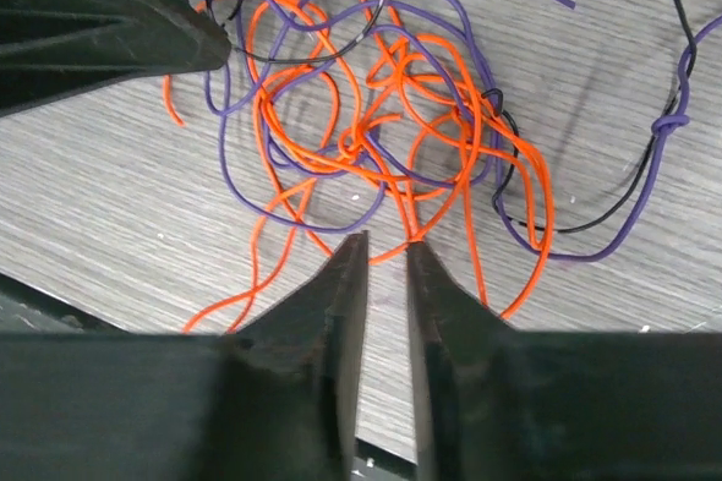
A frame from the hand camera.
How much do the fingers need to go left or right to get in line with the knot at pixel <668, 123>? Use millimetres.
Right 85 mm.
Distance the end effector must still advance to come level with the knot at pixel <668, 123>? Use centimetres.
3.5 cm.
